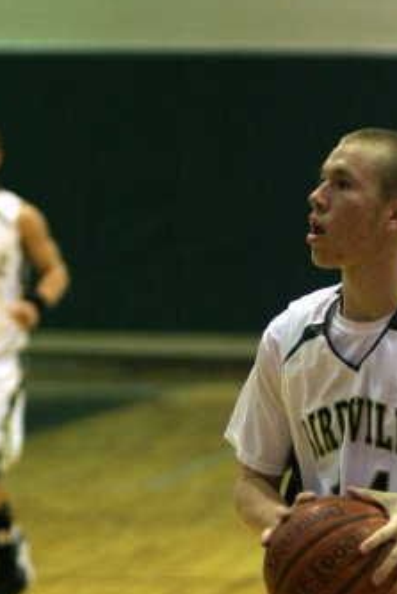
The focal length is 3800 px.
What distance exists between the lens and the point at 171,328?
2893 cm

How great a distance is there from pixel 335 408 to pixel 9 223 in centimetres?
860

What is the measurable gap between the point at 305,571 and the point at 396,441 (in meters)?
0.46

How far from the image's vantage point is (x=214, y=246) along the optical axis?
28.9 metres

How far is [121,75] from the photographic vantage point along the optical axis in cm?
2910

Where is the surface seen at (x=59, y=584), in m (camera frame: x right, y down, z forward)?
(-0.59, 1.21, 16.00)

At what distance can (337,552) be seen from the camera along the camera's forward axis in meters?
6.51

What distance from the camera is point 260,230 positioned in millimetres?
28713

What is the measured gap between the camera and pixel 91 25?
95.9 ft

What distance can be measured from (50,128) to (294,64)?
202 cm

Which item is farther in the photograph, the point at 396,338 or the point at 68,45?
the point at 68,45

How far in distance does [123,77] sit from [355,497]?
2257cm

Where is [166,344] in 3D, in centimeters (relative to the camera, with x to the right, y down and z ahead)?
(-25, 36, 2906)

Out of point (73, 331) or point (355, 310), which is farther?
point (73, 331)

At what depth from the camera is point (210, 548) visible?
1750cm

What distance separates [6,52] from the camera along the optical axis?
2927 cm

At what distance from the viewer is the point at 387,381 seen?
22.8ft

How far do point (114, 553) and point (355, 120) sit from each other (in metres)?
11.8

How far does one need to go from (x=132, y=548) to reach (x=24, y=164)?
12175mm

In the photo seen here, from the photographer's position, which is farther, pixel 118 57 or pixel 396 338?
pixel 118 57

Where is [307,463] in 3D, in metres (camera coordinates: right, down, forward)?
(0.21, 0.32, 7.25)
